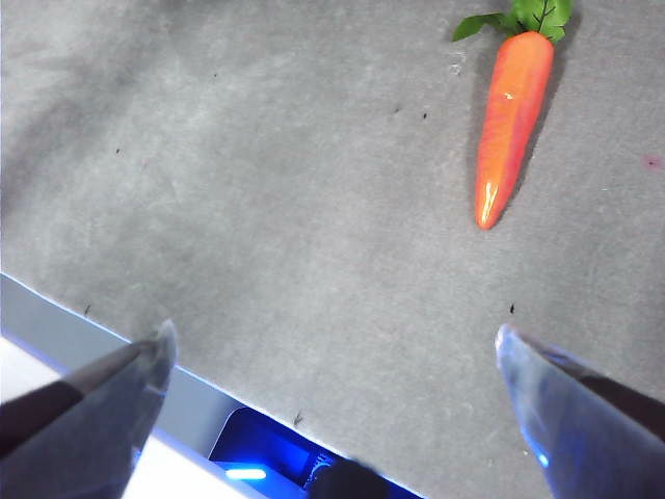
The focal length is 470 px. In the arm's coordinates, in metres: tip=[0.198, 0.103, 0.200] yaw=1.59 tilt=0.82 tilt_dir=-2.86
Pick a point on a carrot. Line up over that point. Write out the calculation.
Carrot: pixel (510, 124)
Where the gripper would land: (417, 402)
Offset right in the picture ≈ 0.076 m
Offset up in the picture ≈ 0.174 m
Picture right, in the arm's axes = (cos(yaw), sin(yaw)) = (cos(1.59), sin(1.59)) = (-0.019, 1.000)
Picture up, in the arm's axes = (-sin(yaw), cos(yaw)) = (-1.000, -0.019)
Move = offset right × picture right + offset up × picture up = 0.076 × (-0.019, 1.000) + 0.174 × (-1.000, -0.019) = (-0.175, 0.073) m
Goal = tip + move = (0.198, 0.103) + (-0.175, 0.073) = (0.023, 0.176) m
Distance to move = √((-0.175)² + 0.073²) = 0.190 m
Already lined up (within 0.02 m)? 0.190 ≥ 0.02, so no
